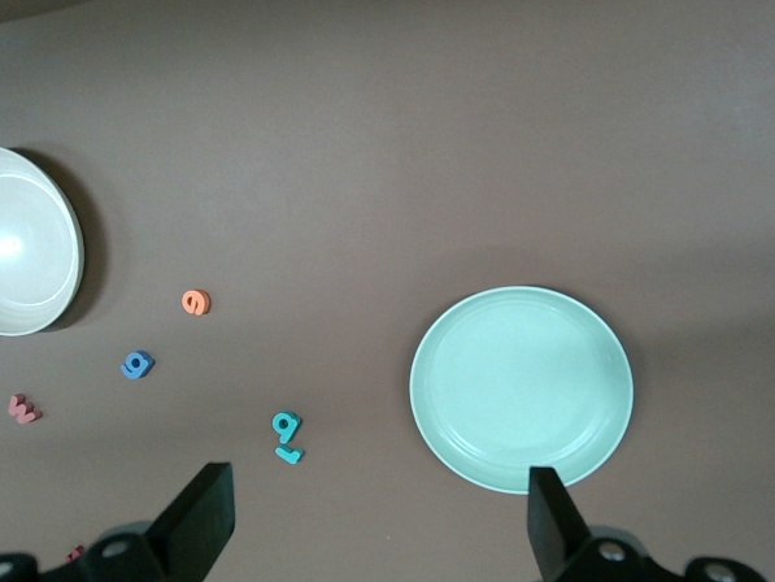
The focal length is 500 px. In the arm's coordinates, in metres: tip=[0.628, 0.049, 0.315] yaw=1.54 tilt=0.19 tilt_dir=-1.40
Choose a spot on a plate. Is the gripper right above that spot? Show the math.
Plate: pixel (521, 377)
Where the gripper would land: (464, 309)
Gap right in the image ≈ 0.052 m
Gap up in the image ≈ -0.065 m
Image right, in the arm's axes = (cos(yaw), sin(yaw)) = (cos(1.54), sin(1.54)) = (0.031, 1.000)
Image up, in the arm's axes = (-sin(yaw), cos(yaw)) = (-1.000, 0.031)
Move = gap right × image right + gap up × image up = 0.052 × (0.031, 1.000) + (-0.065) × (-1.000, 0.031) = (0.067, 0.050) m
Goal = tip + move = (0.628, 0.049) + (0.067, 0.050) = (0.695, 0.099) m
Length of the move = √(0.067² + 0.050²) = 0.084 m
Lined up (within 0.02 m)? 0.084 ≥ 0.02, so no
